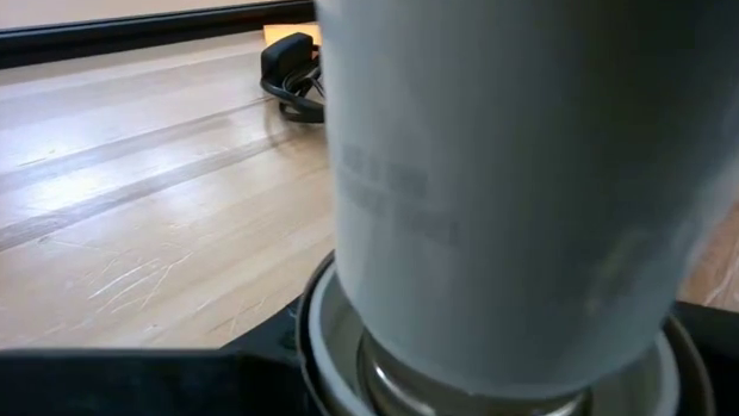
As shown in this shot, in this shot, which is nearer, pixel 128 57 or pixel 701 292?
pixel 701 292

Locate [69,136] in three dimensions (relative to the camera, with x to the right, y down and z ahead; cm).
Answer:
(-17.9, -4.3, 23.0)

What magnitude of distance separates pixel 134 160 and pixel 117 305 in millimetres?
103

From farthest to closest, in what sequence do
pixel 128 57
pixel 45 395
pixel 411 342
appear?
pixel 128 57 → pixel 411 342 → pixel 45 395

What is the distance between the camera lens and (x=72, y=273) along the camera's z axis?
0.156 meters

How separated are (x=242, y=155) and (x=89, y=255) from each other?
96 millimetres

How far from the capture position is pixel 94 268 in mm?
158

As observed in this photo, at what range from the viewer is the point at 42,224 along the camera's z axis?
17.4 centimetres

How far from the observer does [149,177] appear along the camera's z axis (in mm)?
208

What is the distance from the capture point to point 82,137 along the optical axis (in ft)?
0.756

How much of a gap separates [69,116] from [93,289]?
0.511 feet

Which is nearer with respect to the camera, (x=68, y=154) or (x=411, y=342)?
(x=411, y=342)

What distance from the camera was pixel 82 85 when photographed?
282mm

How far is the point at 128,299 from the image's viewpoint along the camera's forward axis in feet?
0.487

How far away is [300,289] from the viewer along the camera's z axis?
161 millimetres

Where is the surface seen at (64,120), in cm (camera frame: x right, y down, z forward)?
(-19.1, -5.5, 24.2)

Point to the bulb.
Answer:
[514, 171]

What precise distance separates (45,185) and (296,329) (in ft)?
0.660
